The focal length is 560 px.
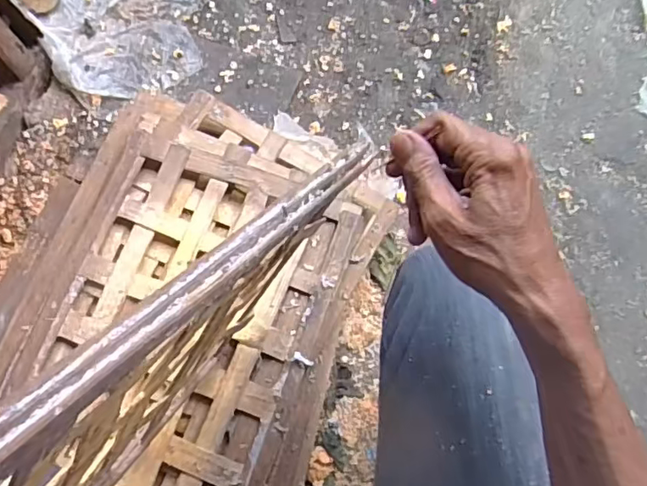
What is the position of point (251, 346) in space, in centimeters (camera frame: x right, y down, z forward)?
(-8.8, 12.5, 67.2)

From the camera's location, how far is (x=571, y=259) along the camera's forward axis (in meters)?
0.834

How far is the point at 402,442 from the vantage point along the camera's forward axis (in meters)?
0.476

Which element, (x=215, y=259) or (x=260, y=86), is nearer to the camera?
(x=215, y=259)

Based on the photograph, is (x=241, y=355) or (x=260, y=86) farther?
(x=260, y=86)

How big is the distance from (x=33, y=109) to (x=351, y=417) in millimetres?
628

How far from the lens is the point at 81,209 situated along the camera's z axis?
2.320 ft

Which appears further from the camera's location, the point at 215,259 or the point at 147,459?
the point at 147,459

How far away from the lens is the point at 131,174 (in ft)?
2.334

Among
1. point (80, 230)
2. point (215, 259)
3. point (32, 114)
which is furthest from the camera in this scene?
point (32, 114)

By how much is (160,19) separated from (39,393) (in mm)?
842

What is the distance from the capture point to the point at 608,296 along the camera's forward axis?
81.7 centimetres

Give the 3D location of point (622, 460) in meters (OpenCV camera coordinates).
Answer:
(0.169, 0.123, 0.323)

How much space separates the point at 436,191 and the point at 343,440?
493 millimetres

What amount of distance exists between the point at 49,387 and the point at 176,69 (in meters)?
0.777

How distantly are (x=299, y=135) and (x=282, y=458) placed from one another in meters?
0.441

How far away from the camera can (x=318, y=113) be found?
87.0cm

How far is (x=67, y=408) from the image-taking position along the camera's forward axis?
0.164 metres

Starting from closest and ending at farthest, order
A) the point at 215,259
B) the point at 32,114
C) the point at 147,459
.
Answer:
the point at 215,259 < the point at 147,459 < the point at 32,114

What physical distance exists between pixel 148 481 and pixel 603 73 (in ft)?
3.020

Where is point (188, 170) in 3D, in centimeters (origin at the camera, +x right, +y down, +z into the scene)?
(-17.8, -9.5, 72.2)

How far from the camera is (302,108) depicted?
34.20 inches

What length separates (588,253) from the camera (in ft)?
2.729
